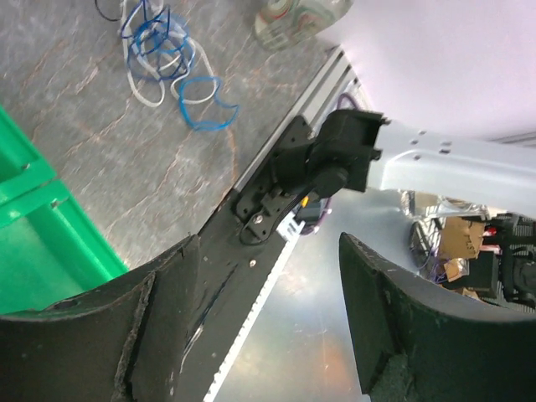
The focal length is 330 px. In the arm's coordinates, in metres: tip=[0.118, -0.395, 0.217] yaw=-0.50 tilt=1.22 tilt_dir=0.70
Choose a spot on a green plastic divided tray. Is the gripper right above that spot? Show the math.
Green plastic divided tray: at (56, 257)
Spot straight below the gripper: (110, 256)
Offset right in the image ≈ -0.042 m
Offset up in the image ≈ -0.002 m
Image right, in the arm's axes = (cos(yaw), sin(yaw)) = (cos(-0.50), sin(-0.50)) = (0.878, -0.479)
Image up, in the arm's axes = (-sin(yaw), cos(yaw)) = (0.479, 0.878)
Move = offset right × image right + offset up × image up = -0.042 × (0.878, -0.479) + (-0.002) × (0.479, 0.878) = (-0.038, 0.018) m
New position = tip + move = (0.118, -0.395) + (-0.038, 0.018) = (0.080, -0.377) m
Length of the move = √((-0.038)² + 0.018²) = 0.042 m
Lined up (within 0.02 m)? 0.042 ≥ 0.02, so no
